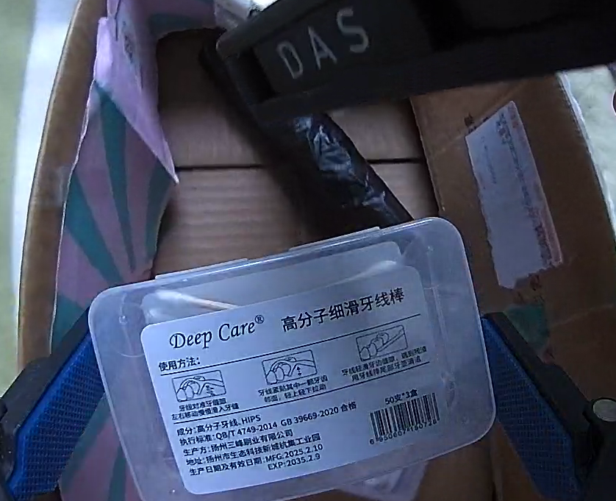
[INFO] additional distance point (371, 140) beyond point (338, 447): 0.142 meters
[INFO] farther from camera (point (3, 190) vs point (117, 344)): point (3, 190)
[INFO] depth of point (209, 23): 0.225 meters
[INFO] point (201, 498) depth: 0.087 meters
